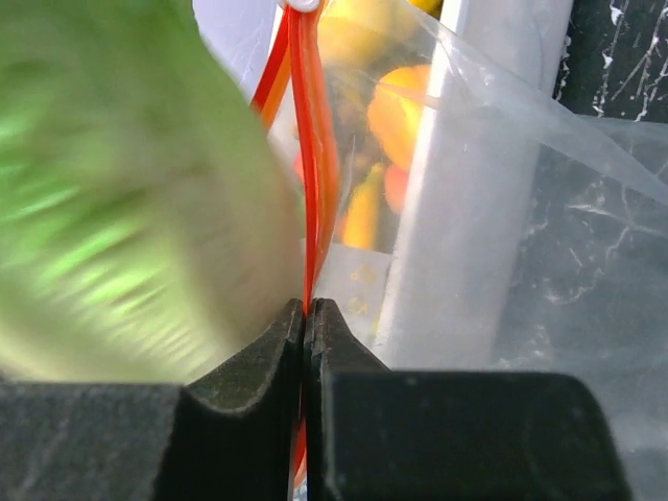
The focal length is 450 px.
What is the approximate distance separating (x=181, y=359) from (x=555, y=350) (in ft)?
0.97

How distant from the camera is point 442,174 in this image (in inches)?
10.37

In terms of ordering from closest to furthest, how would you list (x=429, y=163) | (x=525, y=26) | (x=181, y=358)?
(x=181, y=358) → (x=429, y=163) → (x=525, y=26)

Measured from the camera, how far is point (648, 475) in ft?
0.91

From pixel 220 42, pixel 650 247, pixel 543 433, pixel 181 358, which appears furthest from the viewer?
pixel 220 42

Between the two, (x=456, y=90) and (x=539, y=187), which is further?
(x=539, y=187)

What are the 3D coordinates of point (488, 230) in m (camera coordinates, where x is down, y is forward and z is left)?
(-0.013, 0.285, -0.098)

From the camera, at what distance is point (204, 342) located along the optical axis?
139 millimetres

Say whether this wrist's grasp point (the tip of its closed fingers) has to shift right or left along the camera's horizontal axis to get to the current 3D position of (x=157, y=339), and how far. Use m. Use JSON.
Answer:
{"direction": "left", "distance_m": 0.044}

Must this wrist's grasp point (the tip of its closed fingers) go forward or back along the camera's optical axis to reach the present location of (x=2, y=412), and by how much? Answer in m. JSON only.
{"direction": "back", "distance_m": 0.117}

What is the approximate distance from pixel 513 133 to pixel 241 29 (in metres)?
0.49

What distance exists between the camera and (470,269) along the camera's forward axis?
0.28 metres

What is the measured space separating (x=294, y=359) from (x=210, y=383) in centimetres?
3.7

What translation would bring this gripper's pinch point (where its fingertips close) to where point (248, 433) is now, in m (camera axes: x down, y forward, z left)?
(0.005, -0.092, 0.002)

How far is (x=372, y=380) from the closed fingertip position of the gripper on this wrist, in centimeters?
11.4

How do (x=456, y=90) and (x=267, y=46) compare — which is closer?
(x=456, y=90)

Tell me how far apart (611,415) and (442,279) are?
9.73 inches

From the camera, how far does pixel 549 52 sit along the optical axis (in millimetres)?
346

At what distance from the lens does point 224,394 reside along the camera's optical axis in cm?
7.4

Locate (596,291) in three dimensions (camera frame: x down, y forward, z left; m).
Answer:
(0.029, 0.319, -0.186)

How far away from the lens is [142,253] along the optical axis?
0.13 m

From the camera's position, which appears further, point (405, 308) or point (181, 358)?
point (405, 308)

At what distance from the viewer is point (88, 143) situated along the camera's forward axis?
0.396ft

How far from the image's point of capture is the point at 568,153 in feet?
0.99

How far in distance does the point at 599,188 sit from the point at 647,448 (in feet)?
0.56

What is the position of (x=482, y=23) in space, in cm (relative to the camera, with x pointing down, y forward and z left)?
(-14.5, 28.8, -9.5)

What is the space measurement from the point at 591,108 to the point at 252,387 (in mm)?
358
